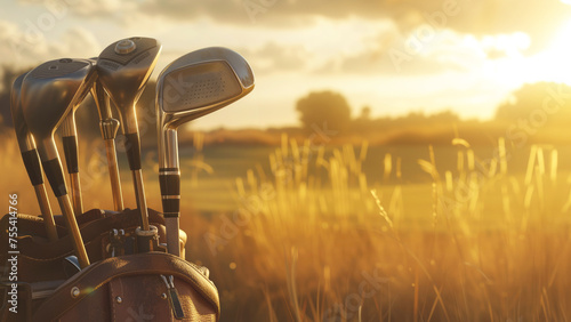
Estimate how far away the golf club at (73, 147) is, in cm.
75.8
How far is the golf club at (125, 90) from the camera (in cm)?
71.0
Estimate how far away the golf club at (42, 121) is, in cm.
67.7
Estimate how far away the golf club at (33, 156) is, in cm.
69.3
